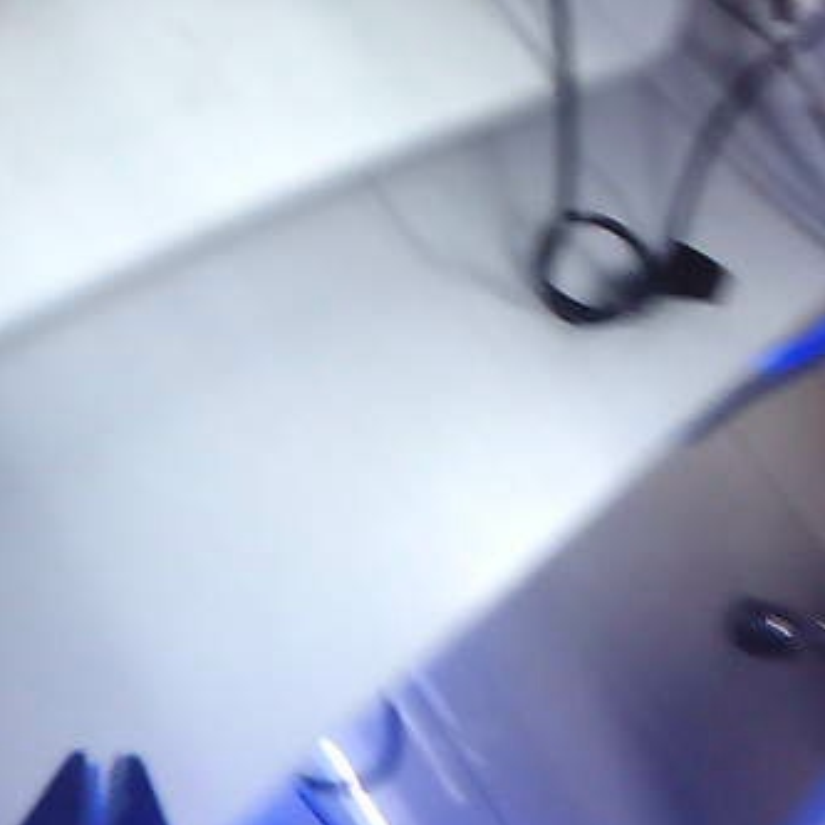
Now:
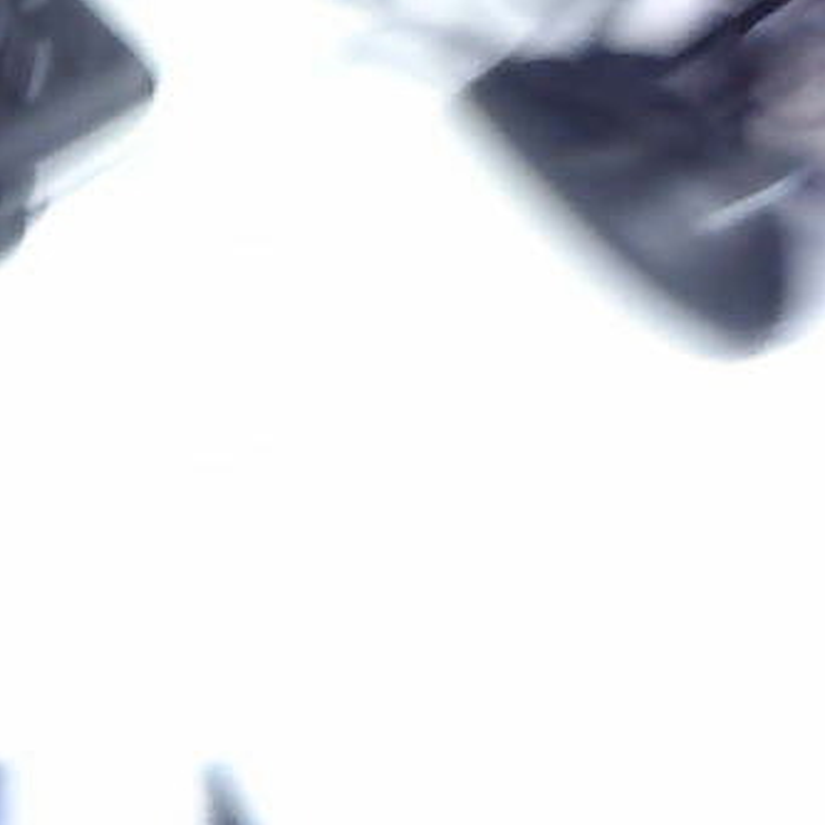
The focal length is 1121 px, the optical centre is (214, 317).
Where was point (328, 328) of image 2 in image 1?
out of view
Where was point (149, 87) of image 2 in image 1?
out of view
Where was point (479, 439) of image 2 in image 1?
out of view
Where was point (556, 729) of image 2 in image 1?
[353, 123]
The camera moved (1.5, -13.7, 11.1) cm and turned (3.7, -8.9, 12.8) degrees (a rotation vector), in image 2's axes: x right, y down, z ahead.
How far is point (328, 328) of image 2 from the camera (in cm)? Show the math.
Same point in image 1: out of view, so can't triangulate
Depth: about 27.8 cm
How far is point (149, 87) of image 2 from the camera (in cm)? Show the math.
Same point in image 1: out of view, so can't triangulate
Depth: about 30.9 cm
